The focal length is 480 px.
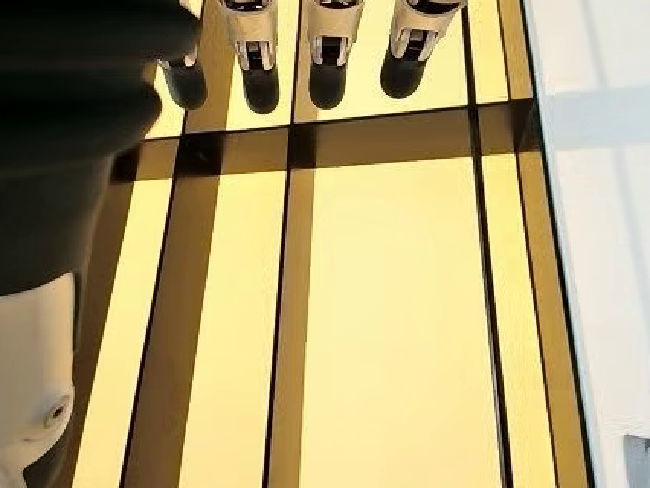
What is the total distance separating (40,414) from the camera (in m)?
0.077

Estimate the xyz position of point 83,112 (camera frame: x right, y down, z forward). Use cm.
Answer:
(-3.4, -1.9, 6.4)

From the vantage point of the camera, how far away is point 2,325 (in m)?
0.067

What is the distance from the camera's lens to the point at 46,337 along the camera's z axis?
0.236 ft

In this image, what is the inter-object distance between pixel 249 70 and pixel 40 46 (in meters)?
0.120

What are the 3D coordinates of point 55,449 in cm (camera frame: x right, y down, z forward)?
(-4.9, 3.7, 8.3)

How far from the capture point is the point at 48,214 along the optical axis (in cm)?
6.7

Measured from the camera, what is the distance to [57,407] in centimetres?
7.9

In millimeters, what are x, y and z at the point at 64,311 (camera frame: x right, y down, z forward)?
(-42, 11, 73)

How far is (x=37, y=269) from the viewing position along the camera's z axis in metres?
0.068

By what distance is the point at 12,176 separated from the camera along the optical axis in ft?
0.200

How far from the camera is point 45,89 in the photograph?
6.0 centimetres

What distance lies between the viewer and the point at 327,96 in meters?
0.190
